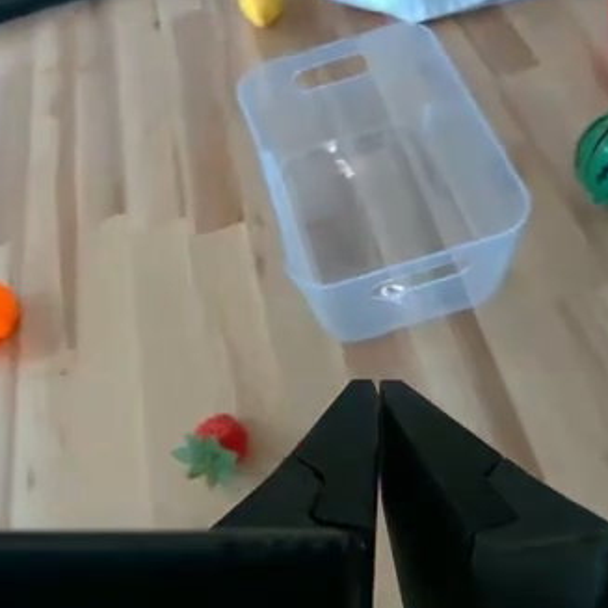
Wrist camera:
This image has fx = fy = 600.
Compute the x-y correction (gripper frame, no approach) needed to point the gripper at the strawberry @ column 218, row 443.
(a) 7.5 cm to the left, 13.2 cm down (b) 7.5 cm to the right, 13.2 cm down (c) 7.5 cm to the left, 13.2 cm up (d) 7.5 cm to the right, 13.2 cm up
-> a
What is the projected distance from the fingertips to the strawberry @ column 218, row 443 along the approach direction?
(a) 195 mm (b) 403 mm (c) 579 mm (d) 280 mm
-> a
